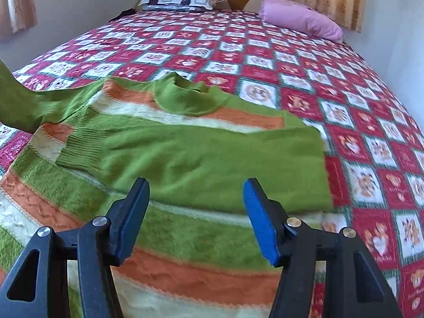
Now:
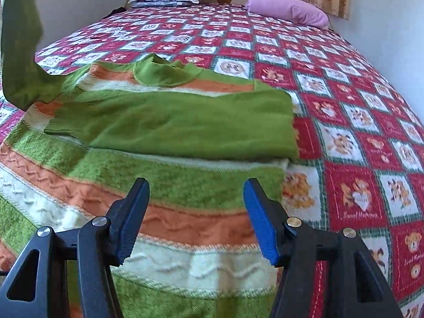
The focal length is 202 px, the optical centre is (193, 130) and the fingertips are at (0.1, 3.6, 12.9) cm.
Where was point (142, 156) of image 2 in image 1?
[176, 208]
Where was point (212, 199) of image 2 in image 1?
[254, 260]
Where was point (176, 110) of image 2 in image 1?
[205, 149]
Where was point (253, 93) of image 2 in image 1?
[286, 130]
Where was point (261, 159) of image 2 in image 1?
[299, 213]
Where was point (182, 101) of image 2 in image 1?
[211, 137]
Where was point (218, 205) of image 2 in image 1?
[260, 266]
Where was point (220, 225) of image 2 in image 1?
[264, 286]
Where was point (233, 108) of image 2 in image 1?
[268, 149]
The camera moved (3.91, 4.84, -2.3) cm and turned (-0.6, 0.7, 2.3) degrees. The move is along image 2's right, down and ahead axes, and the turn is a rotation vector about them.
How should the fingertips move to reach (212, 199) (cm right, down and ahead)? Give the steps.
Match in image 1: (254, 260)
Lens distortion: too large to triangulate
Depth by eye: about 16.9 cm
Right of the camera: about 1.6 cm
Down from the camera: about 6.0 cm
Offset = (right, down, depth) - fingertips = (1.6, 6.0, 16.9) - (0.1, 3.6, 12.9) = (1.5, 2.4, 4.0) cm
Is that point where the fingertips would close? no
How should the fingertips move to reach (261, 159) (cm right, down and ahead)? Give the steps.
Match in image 1: (299, 213)
Lens distortion: too large to triangulate
Depth by eye: about 19.9 cm
Right of the camera: about 7.1 cm
Down from the camera: about 2.9 cm
Offset = (right, down, depth) - fingertips = (7.1, 2.9, 19.9) - (0.1, 3.6, 12.9) = (7.0, -0.7, 7.0) cm
Is that point where the fingertips would close? no
